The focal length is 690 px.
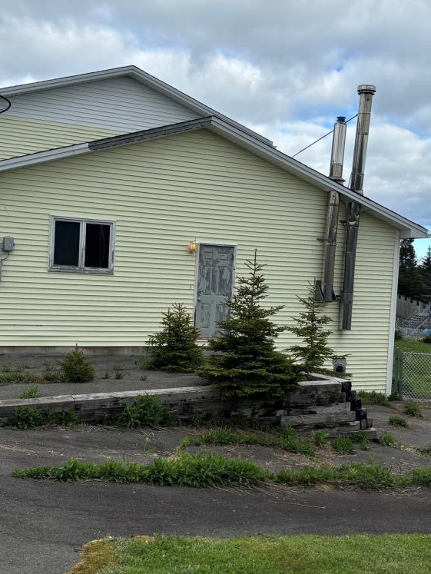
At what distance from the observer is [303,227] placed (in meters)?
16.1

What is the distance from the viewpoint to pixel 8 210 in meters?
13.0

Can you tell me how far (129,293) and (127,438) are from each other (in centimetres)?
643

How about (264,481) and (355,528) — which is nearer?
(355,528)

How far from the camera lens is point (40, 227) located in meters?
13.3

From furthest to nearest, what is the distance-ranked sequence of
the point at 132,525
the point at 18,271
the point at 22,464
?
the point at 18,271 > the point at 22,464 > the point at 132,525

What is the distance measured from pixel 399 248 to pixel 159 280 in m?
6.81

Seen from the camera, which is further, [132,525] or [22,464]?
[22,464]

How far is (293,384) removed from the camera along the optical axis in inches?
382

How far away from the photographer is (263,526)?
5959 millimetres

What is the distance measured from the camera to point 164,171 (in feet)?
47.7

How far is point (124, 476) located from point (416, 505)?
10.5ft

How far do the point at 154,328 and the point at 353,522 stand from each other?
8.59m

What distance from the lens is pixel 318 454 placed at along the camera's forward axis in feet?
29.7

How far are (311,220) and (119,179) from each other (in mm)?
4788

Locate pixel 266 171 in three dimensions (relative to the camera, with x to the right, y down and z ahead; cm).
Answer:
(117, -263, 1569)

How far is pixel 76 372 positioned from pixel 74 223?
458 cm

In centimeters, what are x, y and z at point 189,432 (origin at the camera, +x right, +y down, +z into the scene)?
(-34, 188, 882)

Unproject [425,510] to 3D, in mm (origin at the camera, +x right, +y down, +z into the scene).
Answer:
(2216, 2364, 7275)

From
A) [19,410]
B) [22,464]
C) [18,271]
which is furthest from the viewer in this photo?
[18,271]

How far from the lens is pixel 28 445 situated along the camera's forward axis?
723cm

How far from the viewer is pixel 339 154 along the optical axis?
18.1 meters

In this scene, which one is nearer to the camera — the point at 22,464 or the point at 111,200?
the point at 22,464
